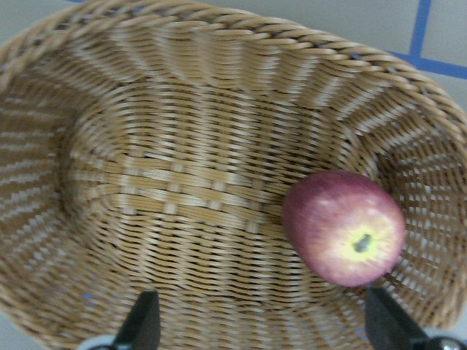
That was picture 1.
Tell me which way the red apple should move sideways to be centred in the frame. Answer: left
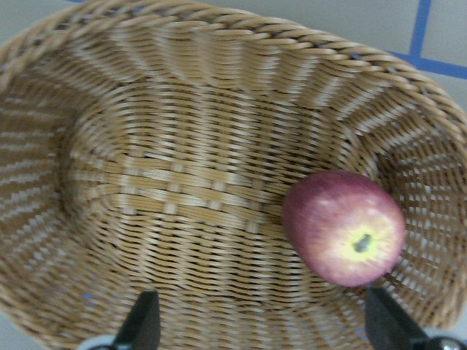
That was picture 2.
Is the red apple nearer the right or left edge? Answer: right
